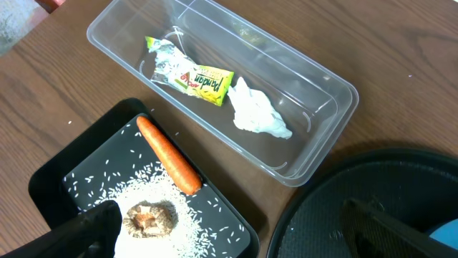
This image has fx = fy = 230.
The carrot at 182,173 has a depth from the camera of 31.3 centimeters.
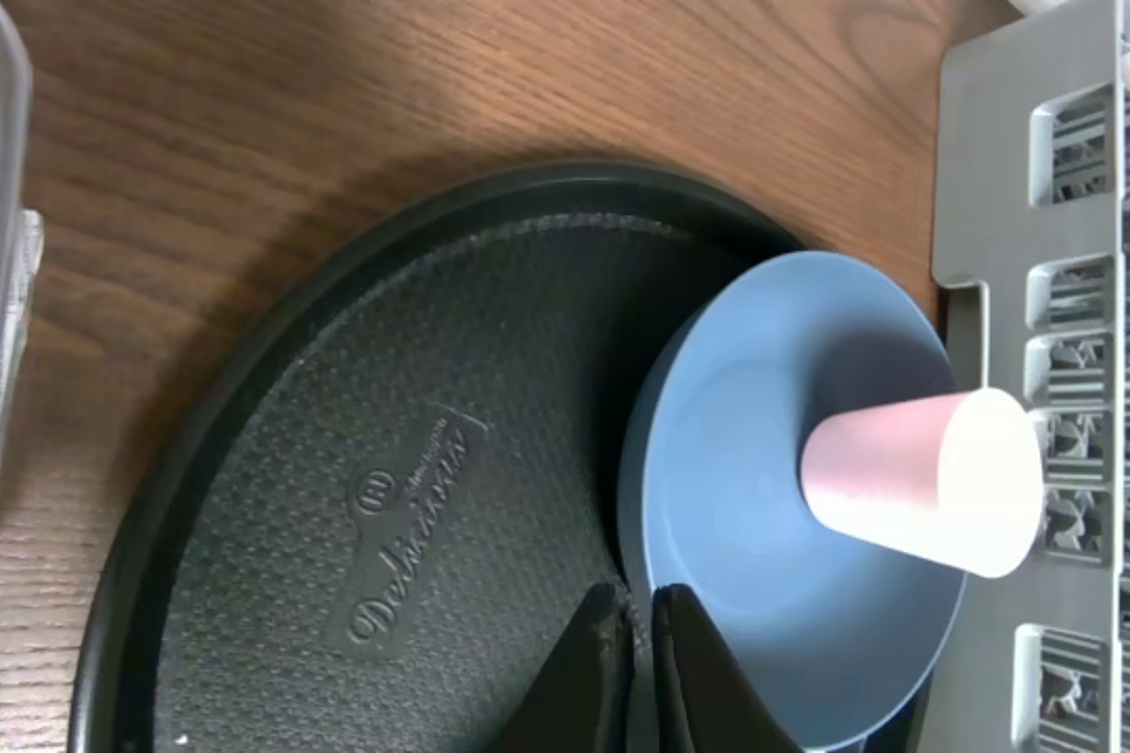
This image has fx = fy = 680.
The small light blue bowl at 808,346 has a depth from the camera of 33.0 centimeters.
